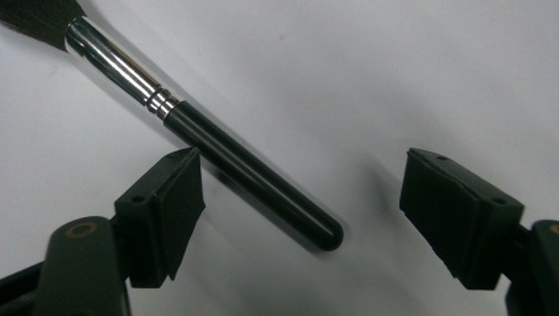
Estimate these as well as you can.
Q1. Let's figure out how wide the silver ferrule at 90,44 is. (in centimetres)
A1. 1.1 cm

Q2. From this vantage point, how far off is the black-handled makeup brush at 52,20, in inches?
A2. 3.8 in

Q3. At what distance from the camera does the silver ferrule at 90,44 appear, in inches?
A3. 3.8 in

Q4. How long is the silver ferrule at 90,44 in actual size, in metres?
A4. 0.044 m

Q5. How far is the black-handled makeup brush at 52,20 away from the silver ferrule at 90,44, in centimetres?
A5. 1.5 cm

